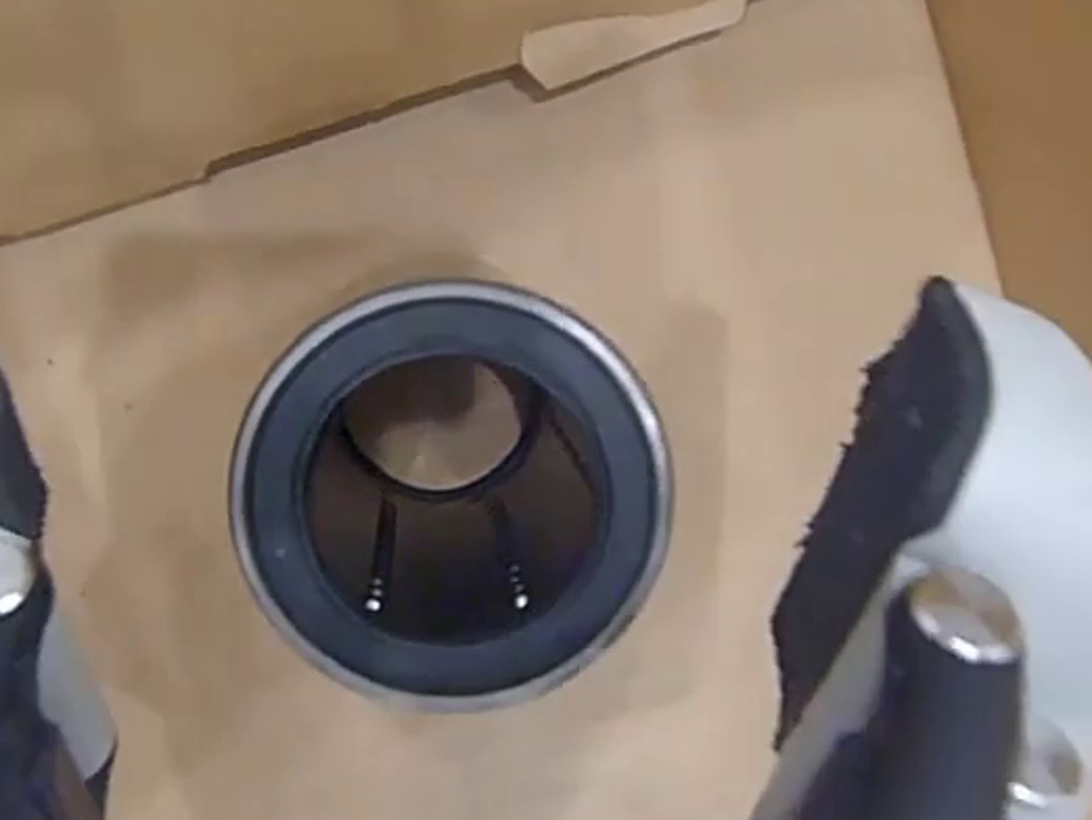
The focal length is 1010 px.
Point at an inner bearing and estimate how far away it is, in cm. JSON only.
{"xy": [448, 473], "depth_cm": 18.0}
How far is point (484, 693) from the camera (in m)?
0.116
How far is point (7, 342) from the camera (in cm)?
18.5
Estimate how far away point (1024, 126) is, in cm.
15.7
